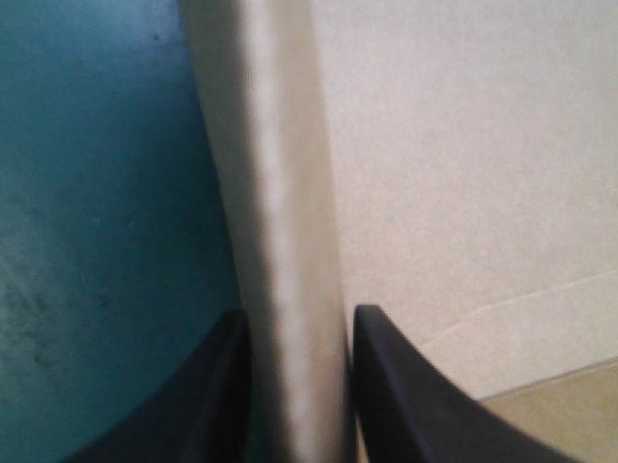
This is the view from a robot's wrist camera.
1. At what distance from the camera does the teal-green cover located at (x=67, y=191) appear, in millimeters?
159 millimeters.
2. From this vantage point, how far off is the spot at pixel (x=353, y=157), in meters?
Roughly 0.157 meters from the viewpoint.
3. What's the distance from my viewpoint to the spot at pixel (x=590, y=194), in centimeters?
18.1 centimeters.
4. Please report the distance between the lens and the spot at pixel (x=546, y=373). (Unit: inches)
Depth: 7.7 inches.
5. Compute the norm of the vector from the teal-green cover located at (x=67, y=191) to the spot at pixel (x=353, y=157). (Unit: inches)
3.4 inches
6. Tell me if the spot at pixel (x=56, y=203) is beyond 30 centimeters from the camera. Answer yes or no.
No
